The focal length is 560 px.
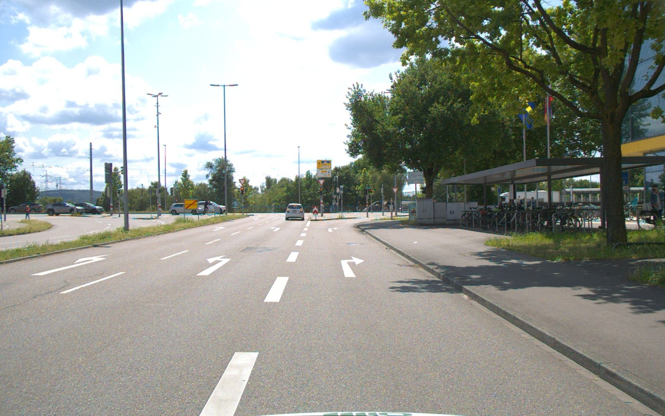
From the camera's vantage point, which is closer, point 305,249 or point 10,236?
point 305,249

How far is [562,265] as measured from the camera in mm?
12362

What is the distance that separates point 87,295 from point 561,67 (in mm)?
12338

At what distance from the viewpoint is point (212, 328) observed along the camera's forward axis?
22.7 ft

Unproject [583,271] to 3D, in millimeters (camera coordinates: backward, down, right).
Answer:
(-11248, 1290, 4947)

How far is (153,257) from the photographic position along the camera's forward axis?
1597cm

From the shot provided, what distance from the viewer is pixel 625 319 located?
6882 mm

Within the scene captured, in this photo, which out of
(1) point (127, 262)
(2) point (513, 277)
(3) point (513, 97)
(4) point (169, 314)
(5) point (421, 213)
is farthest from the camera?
(5) point (421, 213)

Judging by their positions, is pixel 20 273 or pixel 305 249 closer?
pixel 20 273

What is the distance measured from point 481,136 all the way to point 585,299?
28647 millimetres

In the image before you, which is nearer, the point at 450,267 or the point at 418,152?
the point at 450,267

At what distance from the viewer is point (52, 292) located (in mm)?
9732

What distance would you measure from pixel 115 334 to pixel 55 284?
4804 millimetres

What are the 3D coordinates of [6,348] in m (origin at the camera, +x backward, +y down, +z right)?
(-5.85, 1.44, -3.47)

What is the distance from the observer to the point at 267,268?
43.4ft

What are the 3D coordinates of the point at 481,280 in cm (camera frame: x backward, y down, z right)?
(-1076, 138, 276)

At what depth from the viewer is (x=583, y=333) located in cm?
632

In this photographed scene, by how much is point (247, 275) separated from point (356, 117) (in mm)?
26738

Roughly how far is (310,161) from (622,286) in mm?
56238

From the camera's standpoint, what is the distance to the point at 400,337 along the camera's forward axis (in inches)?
259

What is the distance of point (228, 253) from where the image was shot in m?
17.4

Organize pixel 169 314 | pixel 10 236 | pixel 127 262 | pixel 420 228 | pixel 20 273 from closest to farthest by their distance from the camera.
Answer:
1. pixel 169 314
2. pixel 20 273
3. pixel 127 262
4. pixel 420 228
5. pixel 10 236

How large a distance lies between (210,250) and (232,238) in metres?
5.90
